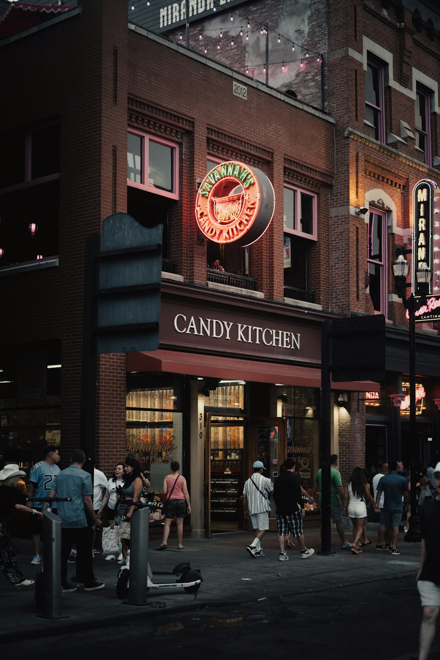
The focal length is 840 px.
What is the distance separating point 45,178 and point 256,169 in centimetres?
430

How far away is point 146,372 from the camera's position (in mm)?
17219

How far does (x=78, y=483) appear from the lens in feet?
34.6

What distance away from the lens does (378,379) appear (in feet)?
46.7

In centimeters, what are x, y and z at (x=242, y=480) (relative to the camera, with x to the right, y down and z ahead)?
(51, 345, 1936)

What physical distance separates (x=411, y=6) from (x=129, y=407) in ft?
52.3

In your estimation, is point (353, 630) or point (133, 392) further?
point (133, 392)

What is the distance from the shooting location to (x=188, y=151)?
18250mm

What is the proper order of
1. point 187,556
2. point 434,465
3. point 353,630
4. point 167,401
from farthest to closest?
point 434,465, point 167,401, point 187,556, point 353,630

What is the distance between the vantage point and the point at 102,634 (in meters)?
8.66

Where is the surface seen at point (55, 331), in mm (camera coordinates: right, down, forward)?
(-3196, 39, 16422)

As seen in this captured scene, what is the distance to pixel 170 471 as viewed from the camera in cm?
1736

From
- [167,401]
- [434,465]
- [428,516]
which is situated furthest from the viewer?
[434,465]

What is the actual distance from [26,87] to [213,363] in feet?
22.6

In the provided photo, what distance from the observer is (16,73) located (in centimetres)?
1769

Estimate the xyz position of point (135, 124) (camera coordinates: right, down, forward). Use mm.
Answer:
(-1718, -4171, 17125)

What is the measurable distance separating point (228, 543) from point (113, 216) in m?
8.91

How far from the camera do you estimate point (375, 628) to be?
9.04m

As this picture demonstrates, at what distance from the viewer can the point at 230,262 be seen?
1941 cm

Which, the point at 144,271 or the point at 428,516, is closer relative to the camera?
the point at 428,516

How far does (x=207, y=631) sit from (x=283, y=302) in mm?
11632

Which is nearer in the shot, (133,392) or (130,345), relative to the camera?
(130,345)

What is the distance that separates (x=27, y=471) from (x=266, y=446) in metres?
5.55
